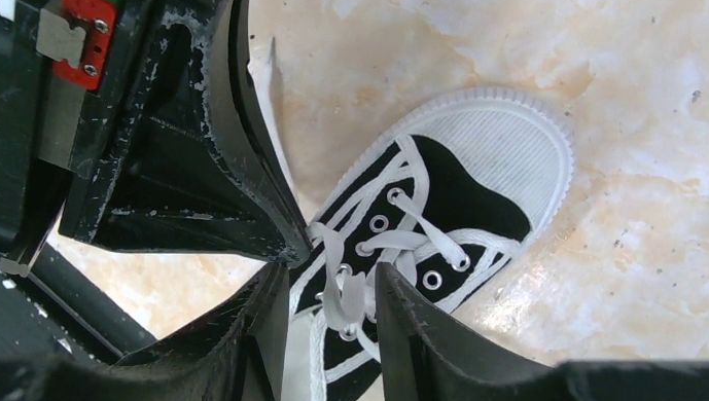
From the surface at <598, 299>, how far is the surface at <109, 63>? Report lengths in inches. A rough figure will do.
10
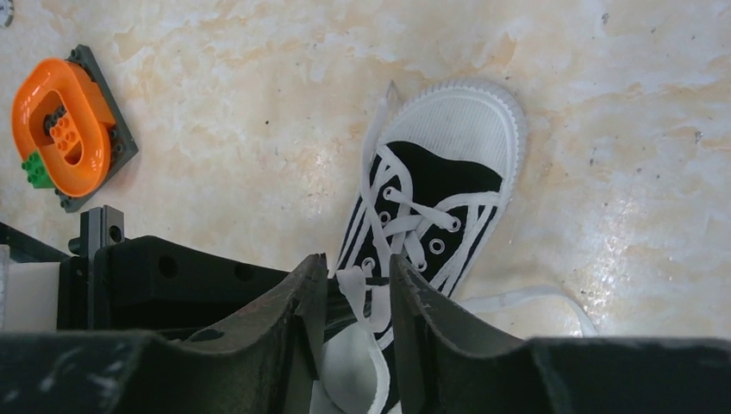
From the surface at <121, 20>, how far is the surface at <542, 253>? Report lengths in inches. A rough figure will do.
17
